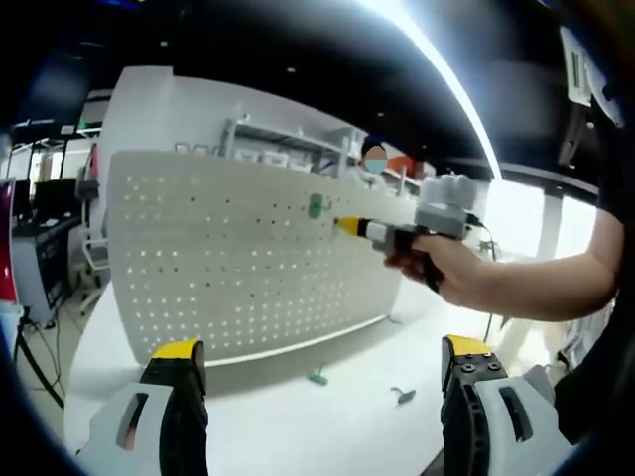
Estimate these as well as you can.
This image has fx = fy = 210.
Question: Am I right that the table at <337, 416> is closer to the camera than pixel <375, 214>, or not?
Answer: yes

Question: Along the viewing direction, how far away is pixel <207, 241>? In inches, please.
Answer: Pixel <207, 241> sits about 10.9in away.

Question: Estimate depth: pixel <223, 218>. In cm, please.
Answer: That's 28.4cm.

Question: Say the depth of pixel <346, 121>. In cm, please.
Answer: Maybe 327.2cm.

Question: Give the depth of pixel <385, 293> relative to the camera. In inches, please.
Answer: Roughly 23.4in from the viewpoint.

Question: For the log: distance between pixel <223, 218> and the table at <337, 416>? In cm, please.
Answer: 36.7cm or so.

